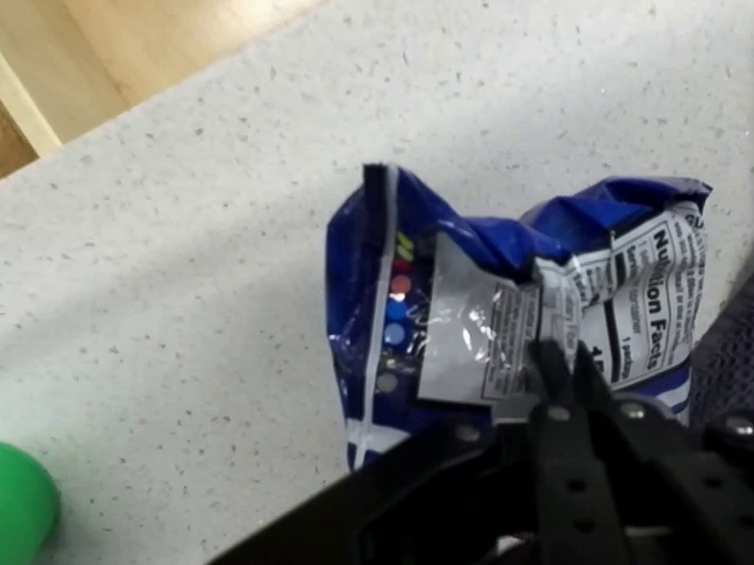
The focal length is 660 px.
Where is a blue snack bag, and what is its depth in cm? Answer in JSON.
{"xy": [455, 287], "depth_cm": 16.5}
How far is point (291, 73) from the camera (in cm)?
23.3
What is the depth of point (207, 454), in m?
0.28
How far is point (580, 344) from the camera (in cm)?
16.4
